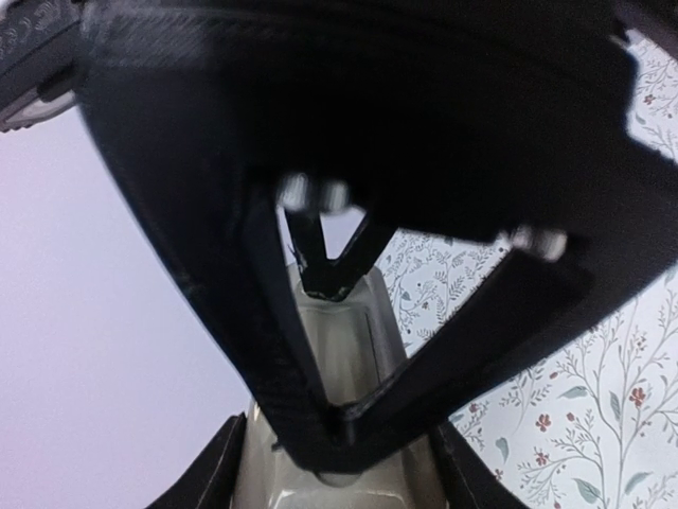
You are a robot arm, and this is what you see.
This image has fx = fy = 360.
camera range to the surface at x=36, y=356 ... 0.42 m
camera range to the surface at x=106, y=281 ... 0.51 m
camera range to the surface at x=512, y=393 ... 0.33 m
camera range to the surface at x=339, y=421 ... 0.06 m
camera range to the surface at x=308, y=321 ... 0.12 m
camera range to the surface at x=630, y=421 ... 0.21 m
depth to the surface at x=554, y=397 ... 0.28 m
